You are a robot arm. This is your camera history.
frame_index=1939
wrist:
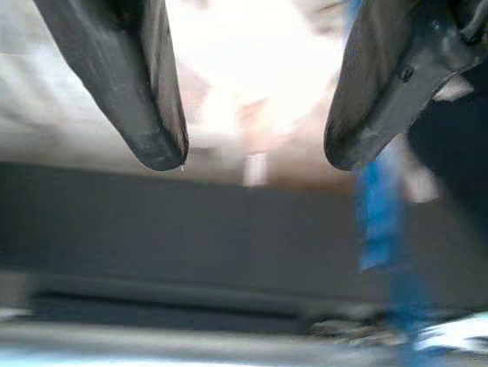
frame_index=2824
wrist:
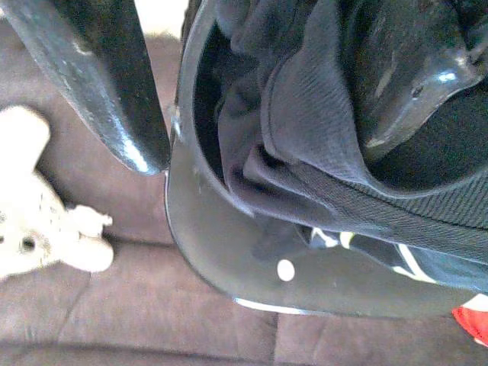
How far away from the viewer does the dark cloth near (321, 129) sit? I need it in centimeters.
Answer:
That's 8.0 cm.
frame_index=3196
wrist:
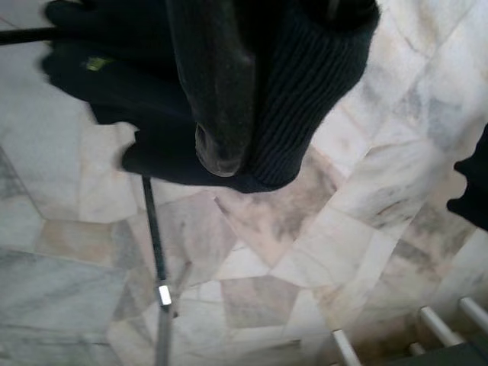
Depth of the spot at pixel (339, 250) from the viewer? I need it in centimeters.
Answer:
The depth is 101.6 cm.
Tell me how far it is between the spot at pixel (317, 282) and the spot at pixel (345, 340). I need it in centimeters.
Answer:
Approximately 31.2 cm.
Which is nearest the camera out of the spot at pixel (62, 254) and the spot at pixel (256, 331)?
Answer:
The closer one is the spot at pixel (62, 254).
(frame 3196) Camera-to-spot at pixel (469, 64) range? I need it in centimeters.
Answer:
79.7 cm.
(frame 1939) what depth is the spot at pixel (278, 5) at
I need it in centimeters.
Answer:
82.7 cm or so.
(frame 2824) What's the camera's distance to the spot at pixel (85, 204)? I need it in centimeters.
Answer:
Its depth is about 75.1 cm.
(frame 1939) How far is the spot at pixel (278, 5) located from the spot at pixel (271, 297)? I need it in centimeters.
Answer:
Looks like 69.7 cm.
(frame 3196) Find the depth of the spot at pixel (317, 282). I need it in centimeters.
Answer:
Maybe 107.2 cm.
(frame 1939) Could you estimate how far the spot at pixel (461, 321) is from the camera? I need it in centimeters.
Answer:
Looks like 84.5 cm.
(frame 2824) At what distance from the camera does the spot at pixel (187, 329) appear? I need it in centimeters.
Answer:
Roughly 84.7 cm from the viewpoint.
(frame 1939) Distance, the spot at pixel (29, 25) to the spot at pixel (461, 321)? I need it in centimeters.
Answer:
It comes to 131.7 cm.
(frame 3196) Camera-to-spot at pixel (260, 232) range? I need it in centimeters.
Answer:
91.7 cm, roughly.
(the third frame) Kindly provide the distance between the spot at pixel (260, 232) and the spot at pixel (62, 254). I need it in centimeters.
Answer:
Close to 55.7 cm.
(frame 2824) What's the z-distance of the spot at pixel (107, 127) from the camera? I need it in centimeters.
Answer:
That's 6.9 cm.
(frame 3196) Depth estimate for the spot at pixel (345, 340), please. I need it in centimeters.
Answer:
Maybe 117.7 cm.
